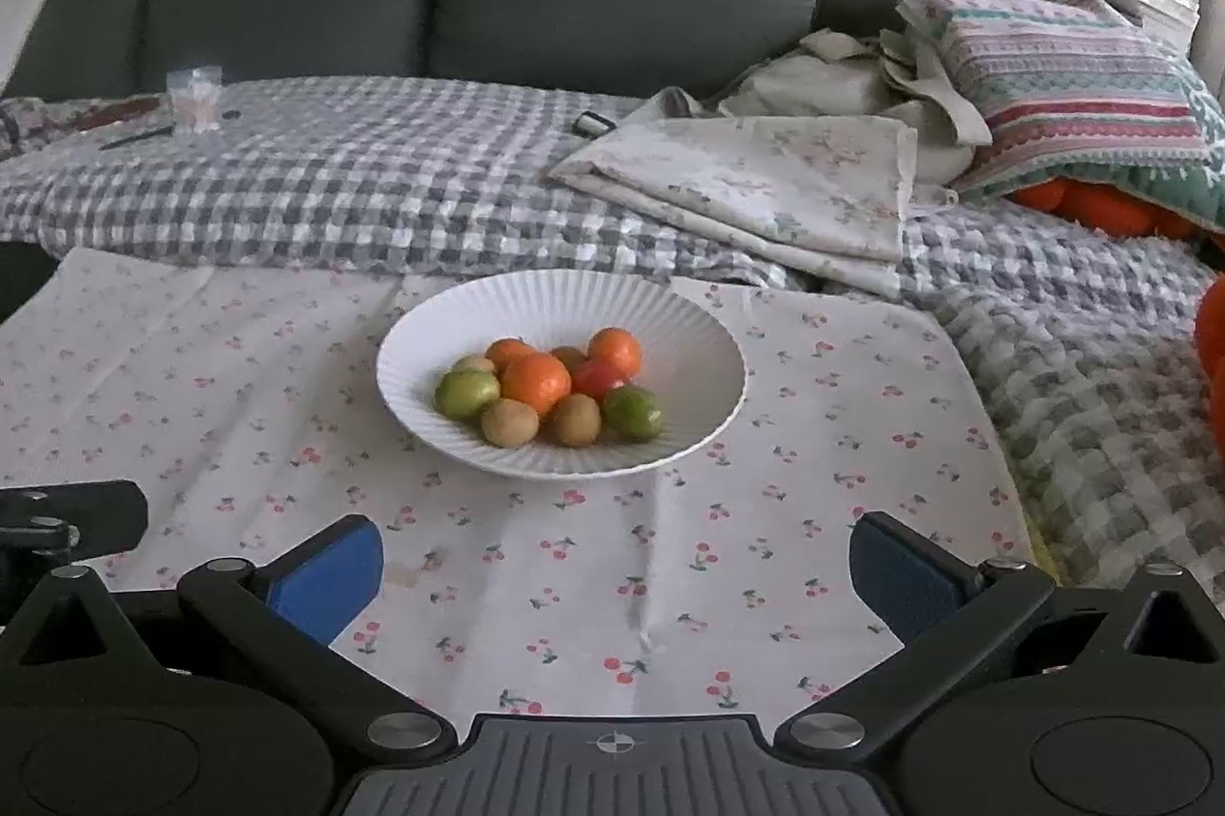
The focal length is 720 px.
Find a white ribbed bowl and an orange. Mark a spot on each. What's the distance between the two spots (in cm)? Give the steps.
White ribbed bowl: at (694, 364), depth ≈ 44.4 cm
Orange: at (532, 378), depth ≈ 38.9 cm
Difference across the image ≈ 9.3 cm
Depth difference = 44.4 − 38.9 = 5.5 cm
Total distance = √(difference across the image² + depth difference²) = √(9.3² + 5.5²) = 10.8 cm
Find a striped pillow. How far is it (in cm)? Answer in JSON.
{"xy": [1070, 86], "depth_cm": 59.8}
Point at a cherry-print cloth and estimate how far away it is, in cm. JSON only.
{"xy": [689, 588], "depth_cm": 32.7}
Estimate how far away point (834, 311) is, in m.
0.524
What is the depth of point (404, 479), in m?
0.383
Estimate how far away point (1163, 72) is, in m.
0.576
